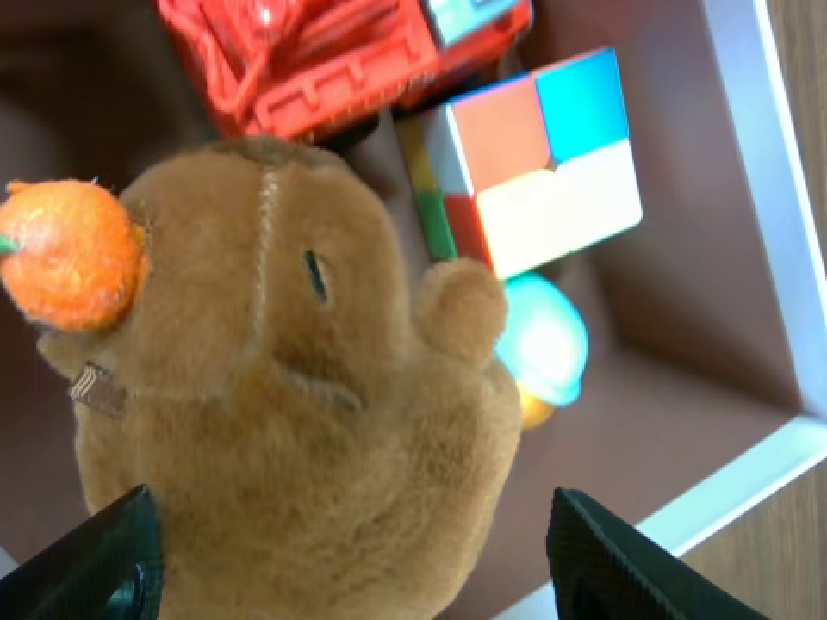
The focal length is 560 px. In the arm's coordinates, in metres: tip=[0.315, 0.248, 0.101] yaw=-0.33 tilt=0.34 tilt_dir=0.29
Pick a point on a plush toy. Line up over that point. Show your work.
Plush toy: at (295, 395)
Going straight down, the gripper lands at: (360, 513)
Gap right in the picture ≈ -0.009 m
Gap up in the picture ≈ 0.020 m
Picture right, in the arm's axes = (cos(yaw), sin(yaw)) = (cos(-0.33), sin(-0.33)) = (0.946, -0.324)
Picture up, in the arm's axes = (-sin(yaw), cos(yaw)) = (0.324, 0.946)
Move = gap right × picture right + gap up × picture up = -0.009 × (0.946, -0.324) + 0.020 × (0.324, 0.946) = (-0.002, 0.022) m
Target = tip + move = (0.315, 0.248) + (-0.002, 0.022) = (0.313, 0.270) m
Distance to move = √((-0.002)² + 0.022²) = 0.022 m
Already lined up (within 0.02 m)? 0.022 ≥ 0.02, so no
